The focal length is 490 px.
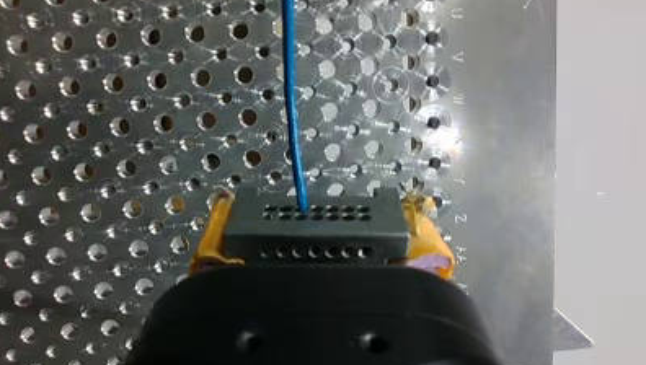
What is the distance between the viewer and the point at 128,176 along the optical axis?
0.815ft

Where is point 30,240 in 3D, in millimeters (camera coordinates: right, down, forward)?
(-150, 30, 252)

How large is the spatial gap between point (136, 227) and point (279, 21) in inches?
5.01

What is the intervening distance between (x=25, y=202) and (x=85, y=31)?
0.299 feet

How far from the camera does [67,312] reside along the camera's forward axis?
259mm

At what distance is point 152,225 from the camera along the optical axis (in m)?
0.26

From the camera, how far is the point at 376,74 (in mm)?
250

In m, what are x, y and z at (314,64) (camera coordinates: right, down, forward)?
(-0.005, -0.059, 0.247)

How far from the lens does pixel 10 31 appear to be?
0.23 metres

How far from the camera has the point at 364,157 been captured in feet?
0.84

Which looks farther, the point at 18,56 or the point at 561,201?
the point at 561,201

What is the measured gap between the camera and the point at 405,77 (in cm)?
25.1

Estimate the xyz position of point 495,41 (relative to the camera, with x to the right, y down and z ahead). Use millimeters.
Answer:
(87, -71, 252)

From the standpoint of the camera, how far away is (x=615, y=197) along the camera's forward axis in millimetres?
276

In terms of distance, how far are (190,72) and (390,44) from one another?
0.330 ft

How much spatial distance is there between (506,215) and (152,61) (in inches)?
7.84

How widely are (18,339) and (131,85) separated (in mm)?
150

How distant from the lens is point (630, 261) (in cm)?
28.6

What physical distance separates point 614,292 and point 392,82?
18.2cm
